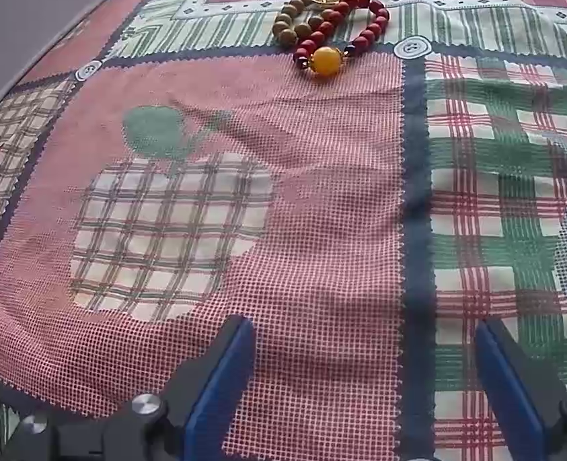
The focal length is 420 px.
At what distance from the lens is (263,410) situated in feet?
0.466

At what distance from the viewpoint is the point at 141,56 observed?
0.938 feet

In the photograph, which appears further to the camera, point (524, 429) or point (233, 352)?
point (233, 352)

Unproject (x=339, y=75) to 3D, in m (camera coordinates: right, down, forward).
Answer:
(0.031, -0.090, 0.228)

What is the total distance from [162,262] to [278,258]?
5.5 cm

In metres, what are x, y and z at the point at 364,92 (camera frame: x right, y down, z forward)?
(0.042, -0.075, 0.213)

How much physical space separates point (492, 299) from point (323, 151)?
0.103m

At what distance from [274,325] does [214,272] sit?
0.038 meters

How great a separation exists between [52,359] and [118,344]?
0.130 ft

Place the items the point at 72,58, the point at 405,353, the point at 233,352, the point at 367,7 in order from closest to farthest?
1. the point at 233,352
2. the point at 405,353
3. the point at 367,7
4. the point at 72,58

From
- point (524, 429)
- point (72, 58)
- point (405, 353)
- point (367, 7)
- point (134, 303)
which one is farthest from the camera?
point (72, 58)

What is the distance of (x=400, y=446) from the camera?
0.126 m

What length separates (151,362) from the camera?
0.153 metres

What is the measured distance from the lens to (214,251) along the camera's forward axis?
0.181 m

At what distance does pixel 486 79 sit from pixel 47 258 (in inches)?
10.59

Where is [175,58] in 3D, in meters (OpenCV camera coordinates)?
(-0.081, -0.120, 0.272)

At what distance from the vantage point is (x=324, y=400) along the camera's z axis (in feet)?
0.462

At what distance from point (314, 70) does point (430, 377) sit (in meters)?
0.177

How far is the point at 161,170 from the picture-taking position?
216 millimetres

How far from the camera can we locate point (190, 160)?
8.48 inches

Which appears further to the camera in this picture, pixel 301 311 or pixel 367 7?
pixel 367 7

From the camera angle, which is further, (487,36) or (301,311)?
(487,36)

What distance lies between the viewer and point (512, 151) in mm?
172
